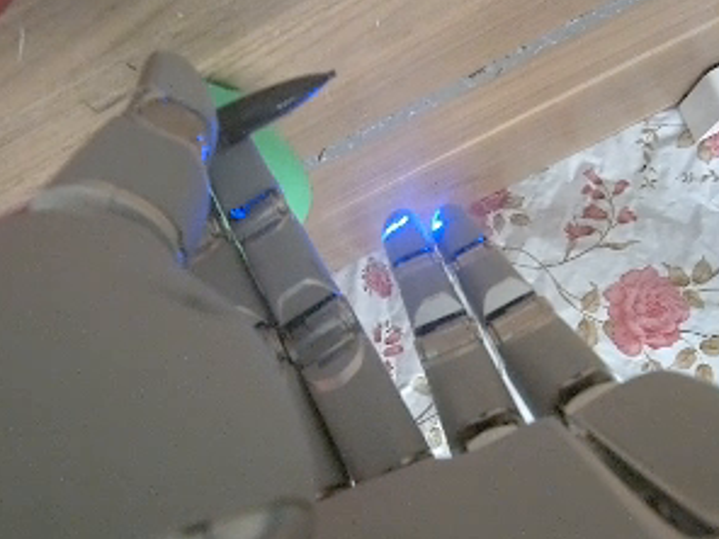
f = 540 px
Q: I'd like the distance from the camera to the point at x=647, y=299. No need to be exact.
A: I'd say 0.53 metres.
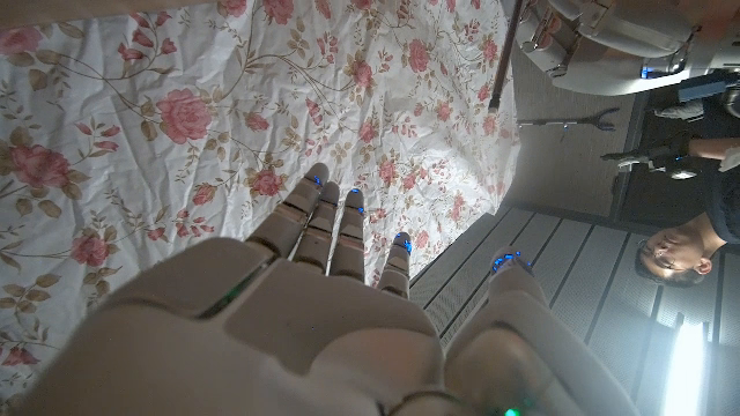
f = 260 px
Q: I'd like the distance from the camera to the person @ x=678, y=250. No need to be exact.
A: I'd say 1.10 metres.
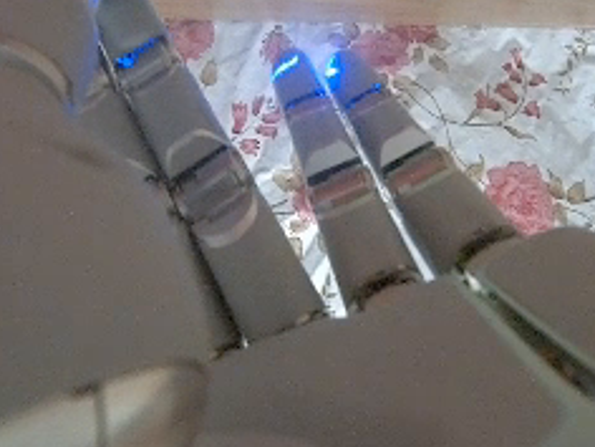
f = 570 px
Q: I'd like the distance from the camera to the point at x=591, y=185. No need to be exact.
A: I'd say 0.59 metres.
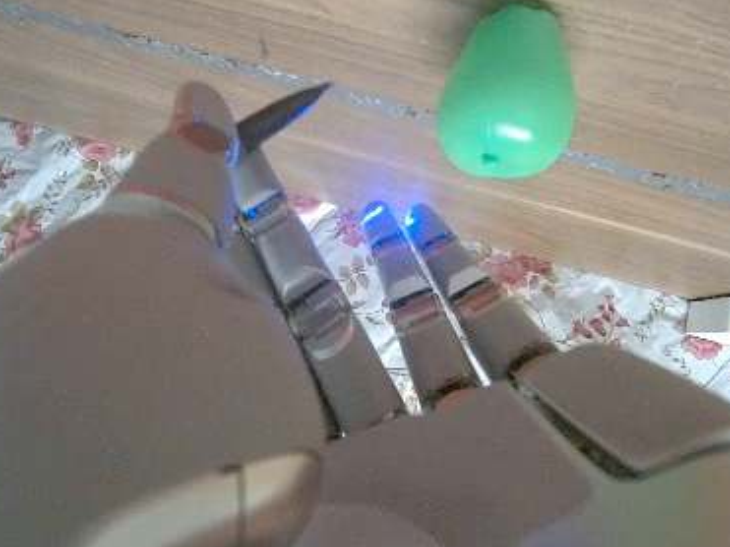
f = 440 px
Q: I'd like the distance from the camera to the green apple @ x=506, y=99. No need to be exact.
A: I'd say 0.21 metres.
